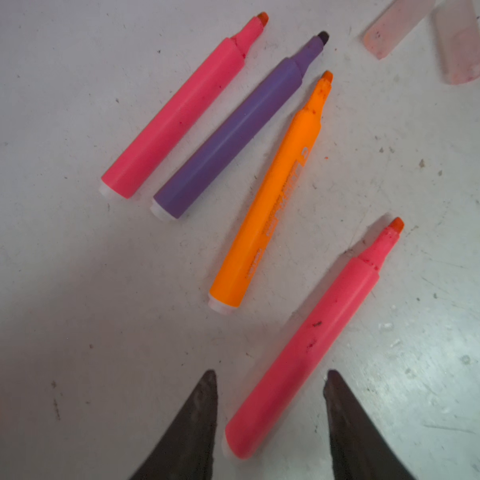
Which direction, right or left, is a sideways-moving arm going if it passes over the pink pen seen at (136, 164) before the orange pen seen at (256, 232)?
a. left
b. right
b
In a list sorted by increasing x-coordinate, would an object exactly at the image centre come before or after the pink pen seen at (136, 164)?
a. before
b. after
b
